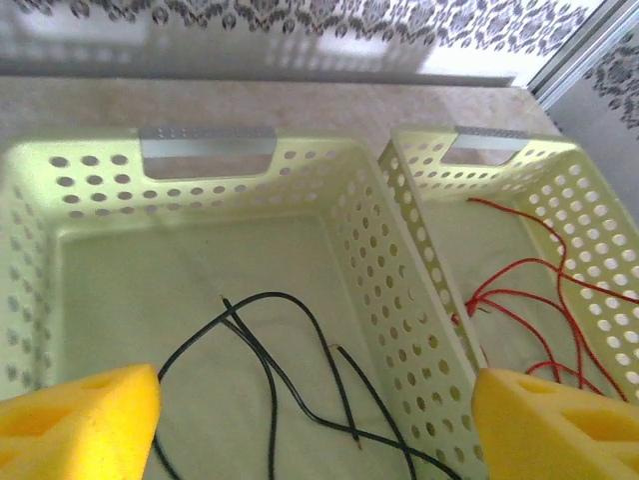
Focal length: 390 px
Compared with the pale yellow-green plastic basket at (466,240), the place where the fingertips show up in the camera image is lower.
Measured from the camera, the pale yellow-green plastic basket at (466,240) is 36.6 cm away.
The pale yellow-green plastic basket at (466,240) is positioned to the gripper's right.
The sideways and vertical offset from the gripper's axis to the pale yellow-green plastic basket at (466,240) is 14.1 cm to the right and 8.6 cm down.
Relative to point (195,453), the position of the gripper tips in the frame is higher.
